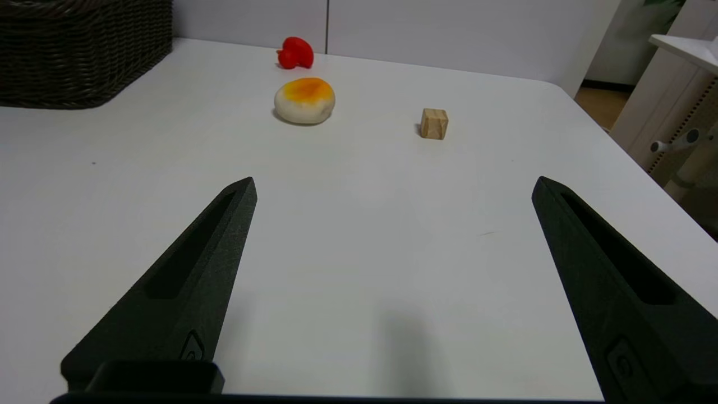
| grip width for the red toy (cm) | 5.1 |
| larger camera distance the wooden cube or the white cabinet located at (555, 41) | white cabinet |
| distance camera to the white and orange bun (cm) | 38.6 |
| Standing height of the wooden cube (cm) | 2.6 |
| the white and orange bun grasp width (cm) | 6.5 |
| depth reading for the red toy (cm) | 53.2 |
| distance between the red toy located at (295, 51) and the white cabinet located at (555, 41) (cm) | 41.6 |
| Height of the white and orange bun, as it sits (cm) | 3.6 |
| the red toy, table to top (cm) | 3.4 |
